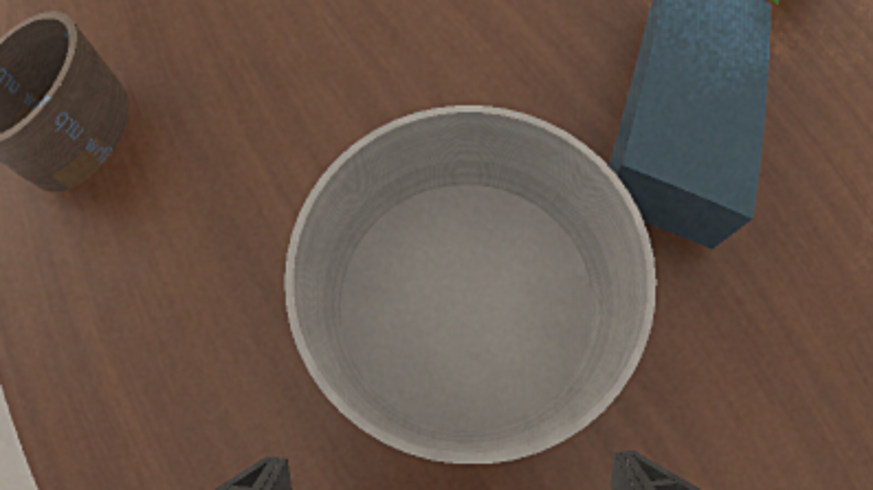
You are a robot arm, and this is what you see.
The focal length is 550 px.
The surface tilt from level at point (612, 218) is 87 degrees.
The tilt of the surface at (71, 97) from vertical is 1 degree.
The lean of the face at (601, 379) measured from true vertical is 5 degrees.
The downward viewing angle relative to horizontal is 71 degrees.
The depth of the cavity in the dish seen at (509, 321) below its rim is 3.9 cm.
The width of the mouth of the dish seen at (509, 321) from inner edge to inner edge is 9.6 cm.
